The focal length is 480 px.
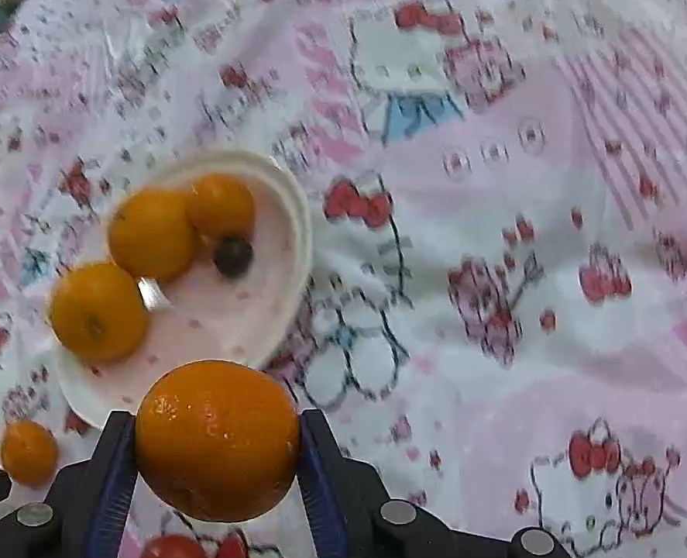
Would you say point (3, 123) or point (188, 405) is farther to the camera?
point (3, 123)

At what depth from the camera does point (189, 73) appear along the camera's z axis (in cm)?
36.9

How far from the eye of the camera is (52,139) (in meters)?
0.426

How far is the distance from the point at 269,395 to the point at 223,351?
165 millimetres

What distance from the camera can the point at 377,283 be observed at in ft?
0.811

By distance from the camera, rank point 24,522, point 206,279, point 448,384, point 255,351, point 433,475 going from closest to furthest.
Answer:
point 24,522, point 433,475, point 448,384, point 255,351, point 206,279

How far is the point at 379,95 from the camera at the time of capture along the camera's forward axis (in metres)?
0.296

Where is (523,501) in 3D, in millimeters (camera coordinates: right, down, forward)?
(78, 86, 171)

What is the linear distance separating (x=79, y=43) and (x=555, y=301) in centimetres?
56.8

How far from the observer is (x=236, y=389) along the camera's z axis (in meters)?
0.106

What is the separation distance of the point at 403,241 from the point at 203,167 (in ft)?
0.509

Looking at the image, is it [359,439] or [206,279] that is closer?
[359,439]

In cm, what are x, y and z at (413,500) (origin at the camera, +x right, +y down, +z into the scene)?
(3.4, 9.2, 18.7)

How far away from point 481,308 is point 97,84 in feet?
1.495

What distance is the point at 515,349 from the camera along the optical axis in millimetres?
216

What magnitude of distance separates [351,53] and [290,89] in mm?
53

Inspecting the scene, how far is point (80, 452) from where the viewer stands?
260 mm

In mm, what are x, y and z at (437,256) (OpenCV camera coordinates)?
(47, -11, 235)

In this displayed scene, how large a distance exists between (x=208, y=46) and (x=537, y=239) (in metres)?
0.323

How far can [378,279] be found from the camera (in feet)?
0.813

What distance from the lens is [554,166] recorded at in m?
0.225

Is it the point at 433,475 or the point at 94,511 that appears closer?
the point at 94,511

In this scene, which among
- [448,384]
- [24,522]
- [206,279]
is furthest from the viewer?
[206,279]
